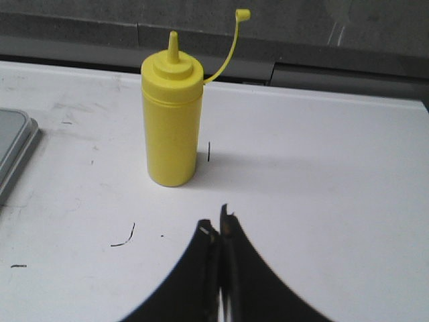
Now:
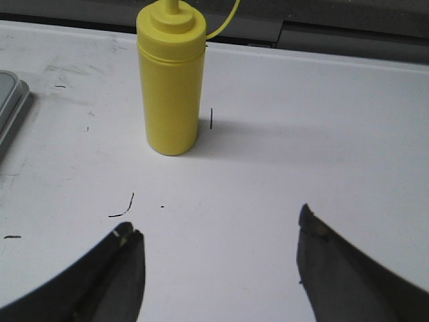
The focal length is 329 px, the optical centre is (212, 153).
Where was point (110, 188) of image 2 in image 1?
[113, 219]
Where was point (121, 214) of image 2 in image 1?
[123, 243]
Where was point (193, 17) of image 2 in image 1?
[192, 66]
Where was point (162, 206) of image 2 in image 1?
[162, 236]
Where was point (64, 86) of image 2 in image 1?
[71, 123]
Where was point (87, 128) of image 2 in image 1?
[91, 161]
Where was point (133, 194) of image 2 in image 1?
[134, 224]
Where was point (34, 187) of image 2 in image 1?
[40, 218]
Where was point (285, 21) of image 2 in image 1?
[276, 63]
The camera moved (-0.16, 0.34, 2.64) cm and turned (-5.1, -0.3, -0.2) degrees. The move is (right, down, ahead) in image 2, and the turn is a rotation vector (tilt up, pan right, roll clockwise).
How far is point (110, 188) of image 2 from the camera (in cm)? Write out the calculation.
In image 1: (113, 219)
Lens distortion: small
With the camera's turn undone = (113, 219) rotated by (5.1, 0.3, 0.2) degrees = (116, 189)
Disparity in x = 116 − 110 = 6 px, too small to triangulate
Depth by eye ≈ 36.9 cm
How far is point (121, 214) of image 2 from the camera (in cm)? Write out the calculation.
In image 1: (123, 243)
Lens distortion: small
With the camera's turn undone = (123, 243) rotated by (5.1, 0.3, 0.2) degrees = (126, 212)
Disparity in x = 126 − 121 = 5 px, too small to triangulate
Depth by eye ≈ 35.2 cm
